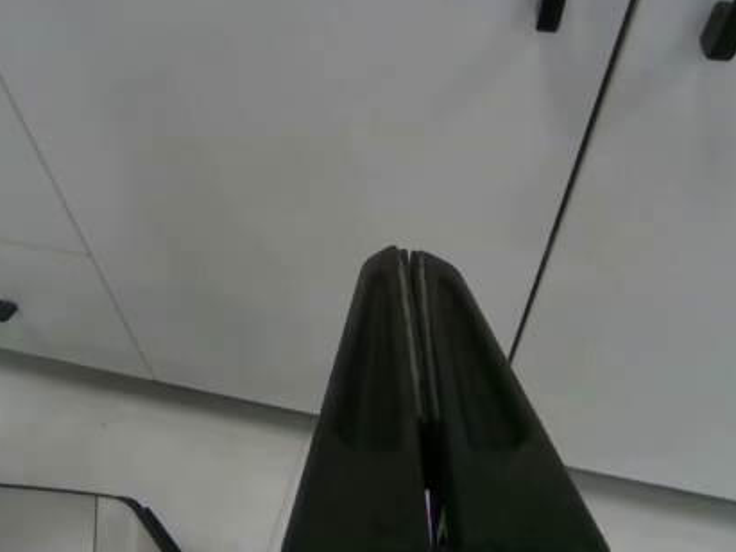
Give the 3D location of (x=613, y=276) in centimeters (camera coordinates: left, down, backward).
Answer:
(-18.5, 0.1, -44.3)

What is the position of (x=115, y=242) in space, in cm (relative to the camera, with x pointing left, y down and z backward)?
(22.3, -2.9, -51.7)

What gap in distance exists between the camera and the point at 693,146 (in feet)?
1.161

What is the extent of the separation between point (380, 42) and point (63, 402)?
2.188 feet

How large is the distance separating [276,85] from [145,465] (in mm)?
542

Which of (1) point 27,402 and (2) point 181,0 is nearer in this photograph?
(2) point 181,0

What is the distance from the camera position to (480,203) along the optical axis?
1.359 ft

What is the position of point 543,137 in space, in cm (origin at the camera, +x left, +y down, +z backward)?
(-10.9, -8.6, -36.7)

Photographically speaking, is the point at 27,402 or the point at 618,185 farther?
the point at 27,402

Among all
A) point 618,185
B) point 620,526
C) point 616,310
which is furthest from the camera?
point 620,526

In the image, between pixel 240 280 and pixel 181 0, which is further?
pixel 240 280

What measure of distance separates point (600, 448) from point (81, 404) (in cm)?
64.5

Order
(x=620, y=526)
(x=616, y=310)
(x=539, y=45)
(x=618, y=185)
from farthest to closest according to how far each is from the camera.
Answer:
(x=620, y=526) > (x=616, y=310) > (x=618, y=185) > (x=539, y=45)

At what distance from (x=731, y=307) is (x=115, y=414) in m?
0.701

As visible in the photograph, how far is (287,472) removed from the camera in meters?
0.719

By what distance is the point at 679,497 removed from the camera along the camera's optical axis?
726 mm

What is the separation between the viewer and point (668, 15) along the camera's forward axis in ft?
0.992

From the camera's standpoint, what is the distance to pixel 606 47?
0.320 m

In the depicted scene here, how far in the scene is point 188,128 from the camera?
1.337ft

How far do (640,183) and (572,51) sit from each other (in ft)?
0.345

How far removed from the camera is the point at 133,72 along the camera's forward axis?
1.254 feet

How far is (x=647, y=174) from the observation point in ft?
1.227

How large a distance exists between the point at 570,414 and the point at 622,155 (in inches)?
12.49
